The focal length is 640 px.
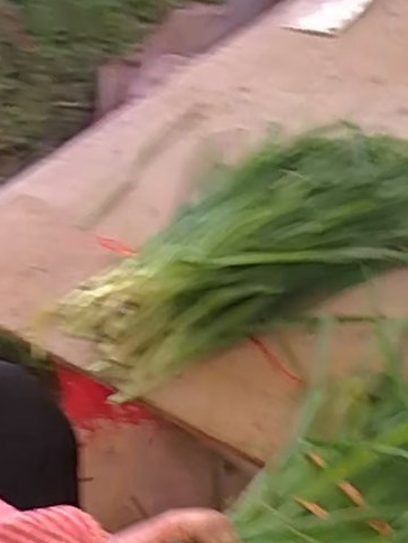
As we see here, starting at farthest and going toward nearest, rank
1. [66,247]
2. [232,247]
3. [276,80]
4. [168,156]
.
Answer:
[276,80], [168,156], [66,247], [232,247]

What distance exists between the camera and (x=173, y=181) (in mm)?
746

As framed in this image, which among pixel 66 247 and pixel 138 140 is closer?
pixel 66 247

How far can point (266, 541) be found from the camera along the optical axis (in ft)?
1.09

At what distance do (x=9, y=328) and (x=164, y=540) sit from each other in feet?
1.09

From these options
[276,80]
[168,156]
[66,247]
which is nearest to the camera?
[66,247]

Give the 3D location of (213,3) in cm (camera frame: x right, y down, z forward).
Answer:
(3.4, -60.1, 166.7)

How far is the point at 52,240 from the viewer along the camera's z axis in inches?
28.10

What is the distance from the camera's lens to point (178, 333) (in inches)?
21.08

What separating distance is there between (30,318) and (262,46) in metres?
0.58

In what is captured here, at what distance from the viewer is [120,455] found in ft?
3.04

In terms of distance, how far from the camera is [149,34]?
5.017 ft

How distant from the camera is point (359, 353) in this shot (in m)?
0.52

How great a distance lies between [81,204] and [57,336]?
0.20 meters

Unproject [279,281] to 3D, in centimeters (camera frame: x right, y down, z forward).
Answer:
(6.5, 1.0, 55.3)

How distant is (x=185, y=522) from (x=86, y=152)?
1.894ft

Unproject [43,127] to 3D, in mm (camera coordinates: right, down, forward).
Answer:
(-309, -269, 1409)

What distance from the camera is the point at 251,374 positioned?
53.3 cm

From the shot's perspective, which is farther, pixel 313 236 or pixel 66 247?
pixel 66 247

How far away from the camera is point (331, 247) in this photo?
1.894ft

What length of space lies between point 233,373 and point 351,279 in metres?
0.14

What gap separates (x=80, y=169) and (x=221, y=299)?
0.34 meters
